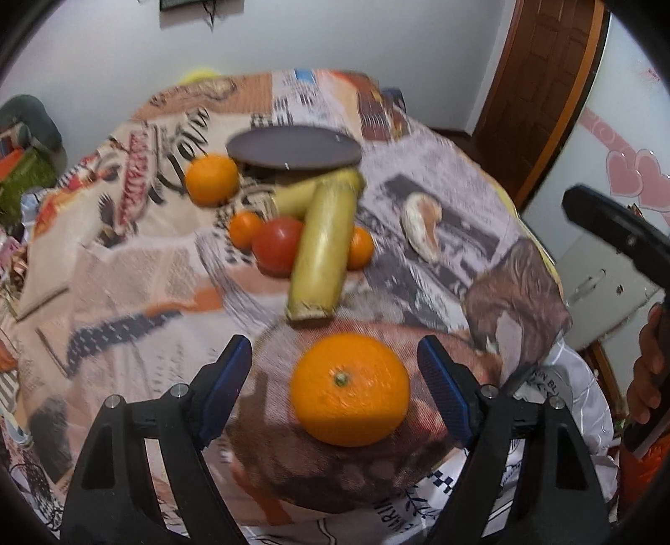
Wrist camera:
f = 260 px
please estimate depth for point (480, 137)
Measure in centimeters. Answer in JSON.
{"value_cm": 177.4}
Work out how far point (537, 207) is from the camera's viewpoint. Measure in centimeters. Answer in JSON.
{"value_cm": 102.4}
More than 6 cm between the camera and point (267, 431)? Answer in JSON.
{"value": true}
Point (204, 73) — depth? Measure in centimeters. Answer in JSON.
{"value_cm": 87.7}
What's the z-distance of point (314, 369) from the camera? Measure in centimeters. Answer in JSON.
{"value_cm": 10.7}
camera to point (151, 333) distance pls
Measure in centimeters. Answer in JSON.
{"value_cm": 15.9}
